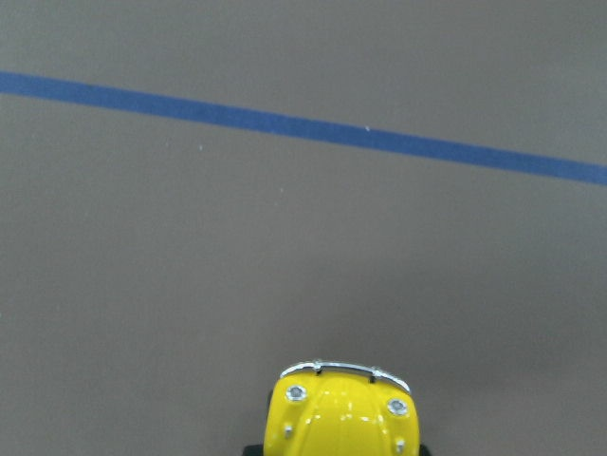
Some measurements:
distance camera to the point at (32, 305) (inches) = 6.8
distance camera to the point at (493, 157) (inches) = 8.5
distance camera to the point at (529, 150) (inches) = 8.6
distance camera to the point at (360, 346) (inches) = 7.4
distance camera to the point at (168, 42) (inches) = 8.1
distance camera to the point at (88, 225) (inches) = 7.2
